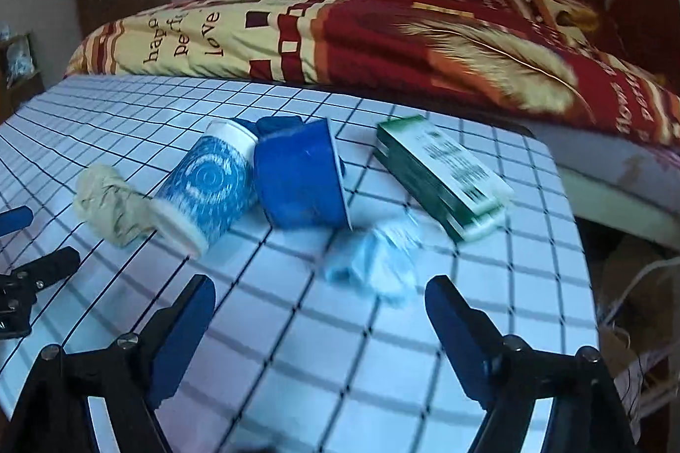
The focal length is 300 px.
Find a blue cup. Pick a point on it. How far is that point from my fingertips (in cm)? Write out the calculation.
Where the fingertips would meet: pixel (322, 279), depth ~ 12.9 cm
Blue cup: pixel (297, 161), depth ~ 17.6 cm
Ahead = object depth - fingertip depth = 17.6 - 12.9 = 4.7 cm
Right of the fingertips ~ -1.4 cm
Down from the fingertips ~ -5.6 cm
Distance = sqrt(ahead**2 + right**2 + down**2) = sqrt(4.7**2 + (-1.4)**2 + (-5.6)**2) = 7.4 cm
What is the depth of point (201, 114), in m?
0.384
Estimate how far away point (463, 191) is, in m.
0.200
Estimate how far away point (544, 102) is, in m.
0.345
